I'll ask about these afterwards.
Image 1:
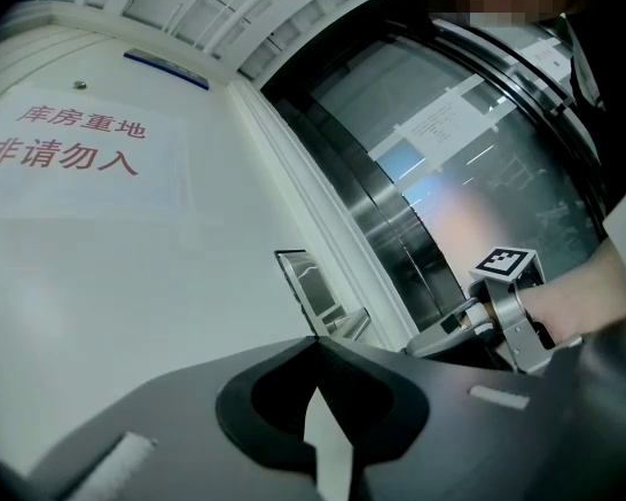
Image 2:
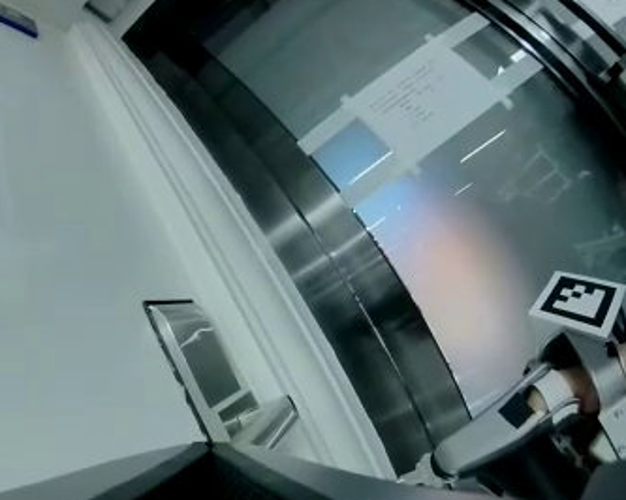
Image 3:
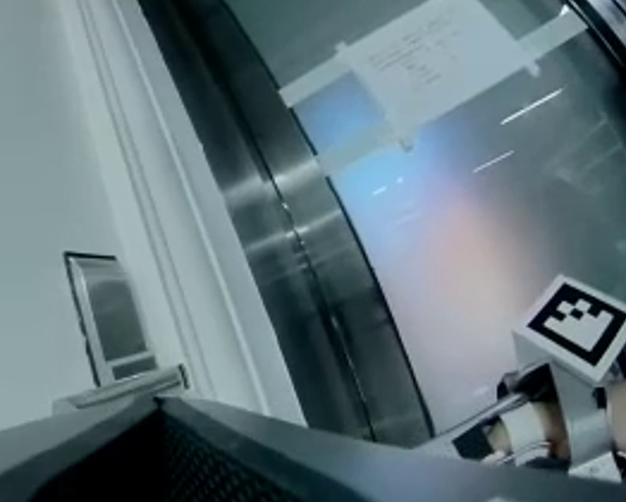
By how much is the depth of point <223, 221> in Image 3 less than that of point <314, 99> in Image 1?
8.6 inches
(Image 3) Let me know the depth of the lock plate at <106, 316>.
11.0 inches
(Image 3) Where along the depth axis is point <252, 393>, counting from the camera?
15.8 inches
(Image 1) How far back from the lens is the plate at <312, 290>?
9.3 inches
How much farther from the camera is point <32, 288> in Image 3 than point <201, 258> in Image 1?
2.6 inches
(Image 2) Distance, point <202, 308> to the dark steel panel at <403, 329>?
20.5 inches
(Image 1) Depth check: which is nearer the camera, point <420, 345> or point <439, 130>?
point <420, 345>
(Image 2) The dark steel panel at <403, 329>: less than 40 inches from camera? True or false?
true
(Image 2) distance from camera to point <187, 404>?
6.6 inches
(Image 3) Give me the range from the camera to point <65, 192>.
11.3 inches
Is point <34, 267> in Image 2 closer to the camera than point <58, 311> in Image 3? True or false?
true
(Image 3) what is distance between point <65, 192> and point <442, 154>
27.0 inches
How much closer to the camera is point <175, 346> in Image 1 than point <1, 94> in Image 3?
5.8 inches
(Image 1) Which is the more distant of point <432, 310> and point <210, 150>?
point <432, 310>
